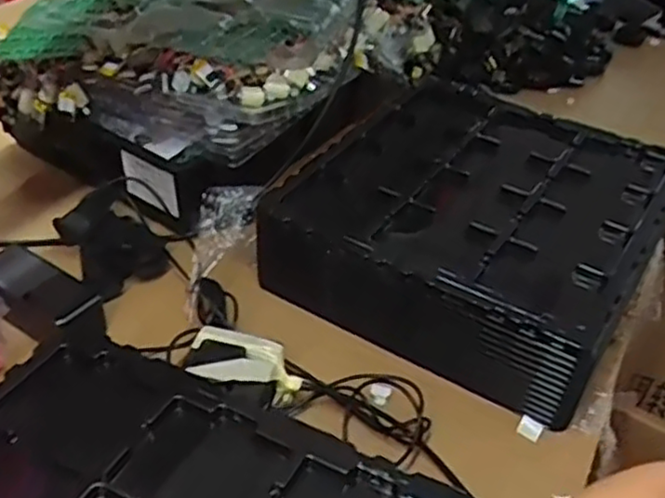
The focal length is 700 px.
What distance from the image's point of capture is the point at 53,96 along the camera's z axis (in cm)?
75.7

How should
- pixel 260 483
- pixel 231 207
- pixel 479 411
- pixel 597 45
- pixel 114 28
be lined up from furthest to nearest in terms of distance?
pixel 597 45
pixel 114 28
pixel 231 207
pixel 479 411
pixel 260 483

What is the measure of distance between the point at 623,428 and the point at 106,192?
2.415 ft

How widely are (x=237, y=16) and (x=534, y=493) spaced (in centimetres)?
58.3

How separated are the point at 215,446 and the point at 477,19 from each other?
938 millimetres

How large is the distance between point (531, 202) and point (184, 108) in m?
0.371

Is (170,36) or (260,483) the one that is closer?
(260,483)

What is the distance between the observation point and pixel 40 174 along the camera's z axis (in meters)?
0.857

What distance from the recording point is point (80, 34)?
0.749 metres

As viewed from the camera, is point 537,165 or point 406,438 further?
point 537,165

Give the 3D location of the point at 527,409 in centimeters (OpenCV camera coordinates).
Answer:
(17.1, 14.0, 61.9)

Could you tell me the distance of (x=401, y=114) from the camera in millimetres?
838

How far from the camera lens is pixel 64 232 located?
0.716 m

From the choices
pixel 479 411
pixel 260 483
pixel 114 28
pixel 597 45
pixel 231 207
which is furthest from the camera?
pixel 597 45

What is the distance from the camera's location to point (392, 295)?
643 mm

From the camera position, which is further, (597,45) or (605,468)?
(597,45)

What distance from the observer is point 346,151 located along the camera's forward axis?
76.5 cm

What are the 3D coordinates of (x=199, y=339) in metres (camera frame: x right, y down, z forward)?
(-0.117, 0.080, 0.610)

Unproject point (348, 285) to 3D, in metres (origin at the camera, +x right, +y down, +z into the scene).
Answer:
(0.015, 0.035, 0.670)

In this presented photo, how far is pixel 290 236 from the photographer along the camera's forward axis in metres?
0.675

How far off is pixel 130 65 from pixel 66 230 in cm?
19.5

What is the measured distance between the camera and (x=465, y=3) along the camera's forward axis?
1.231 metres

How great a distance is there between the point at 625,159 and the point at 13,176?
0.732 m
